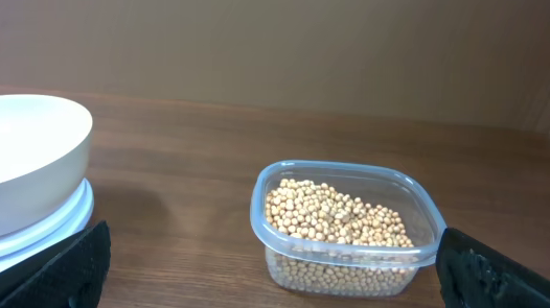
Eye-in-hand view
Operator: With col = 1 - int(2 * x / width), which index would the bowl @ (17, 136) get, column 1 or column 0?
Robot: column 1
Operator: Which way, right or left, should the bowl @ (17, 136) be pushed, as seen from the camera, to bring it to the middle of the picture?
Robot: right
